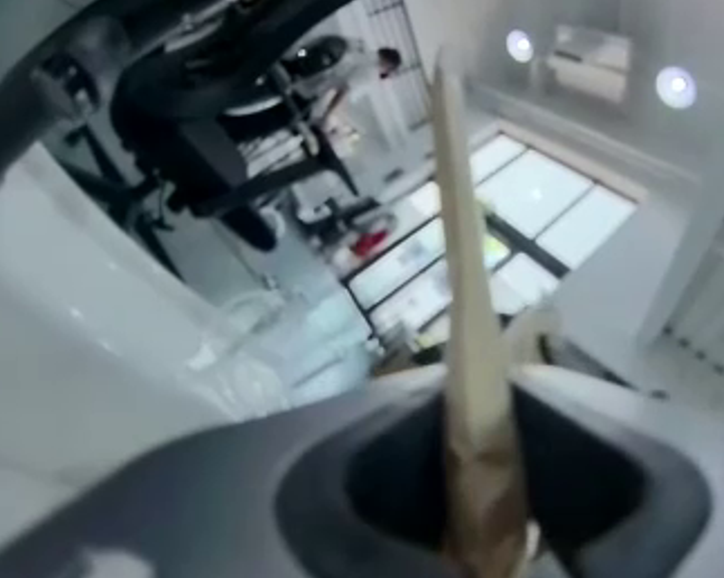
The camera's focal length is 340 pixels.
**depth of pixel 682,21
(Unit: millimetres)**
Around 2038 millimetres.

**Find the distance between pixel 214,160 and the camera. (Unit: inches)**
Approximately 31.7 inches.

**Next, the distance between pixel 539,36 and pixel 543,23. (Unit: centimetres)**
Best guess: 31.6 centimetres.

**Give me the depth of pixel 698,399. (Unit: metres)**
I'd say 2.301 metres.

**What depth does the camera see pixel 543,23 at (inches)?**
Its depth is about 164.2 inches.

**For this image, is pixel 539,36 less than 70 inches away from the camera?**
no

